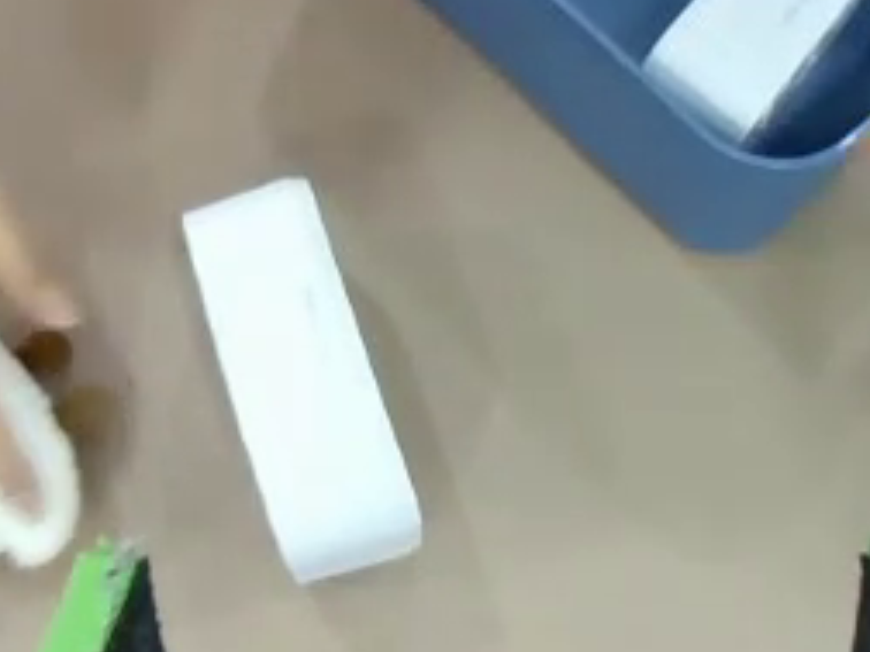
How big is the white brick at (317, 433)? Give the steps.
Physical size ≈ 13.6 cm
Opposite edges: (237, 193), (361, 566)
Size in the image = √((361 − 237)² + (566 − 193)²) = 393 px
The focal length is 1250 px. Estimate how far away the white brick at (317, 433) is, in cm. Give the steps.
Depth = focal length × physical size ÷ size in the image = 1250 × 13.6 ÷ 393 = 43.3 cm
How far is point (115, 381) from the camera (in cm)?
47.5
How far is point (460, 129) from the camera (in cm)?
52.9
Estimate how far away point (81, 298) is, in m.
0.488
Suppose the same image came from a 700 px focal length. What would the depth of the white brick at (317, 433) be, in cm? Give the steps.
Depth = focal length × physical size ÷ size in the image = 700 × 13.6 ÷ 393 = 24.2 cm
